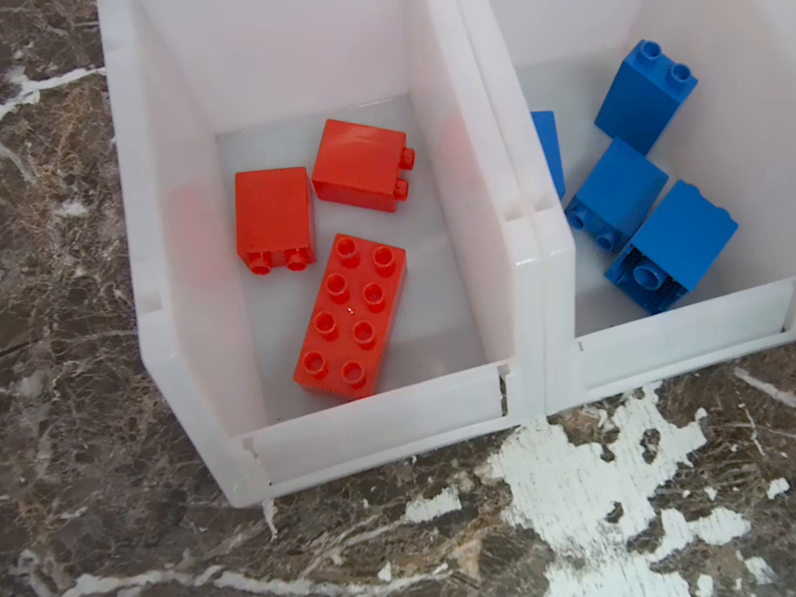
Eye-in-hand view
Were the blue brick at x=651, y=86 swapped with the long red lego at x=367, y=267, would the blue brick at x=651, y=86 move toward the right side of the frame? Answer: No.
If the frame were rotated by one half-turn, where would the blue brick at x=651, y=86 sit relative to the long red lego at x=367, y=267, left or right? Answer: Left.
